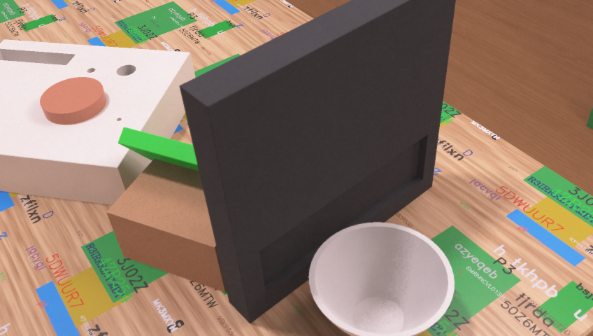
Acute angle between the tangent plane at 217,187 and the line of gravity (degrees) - 0 deg
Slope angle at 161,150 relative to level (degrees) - 35 deg
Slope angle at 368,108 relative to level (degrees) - 90 deg
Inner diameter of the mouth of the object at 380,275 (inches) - 3.3 inches
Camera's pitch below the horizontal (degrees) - 43 deg
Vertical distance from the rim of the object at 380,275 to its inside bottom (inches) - 1.8 inches
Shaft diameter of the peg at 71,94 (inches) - 2.2 inches
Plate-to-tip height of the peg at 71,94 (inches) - 0.5 inches
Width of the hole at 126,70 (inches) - 0.7 inches
